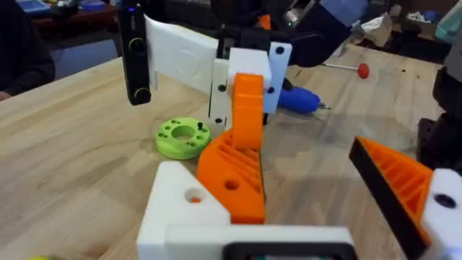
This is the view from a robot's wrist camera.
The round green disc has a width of 0.086 m.
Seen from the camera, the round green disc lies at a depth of 0.444 m.
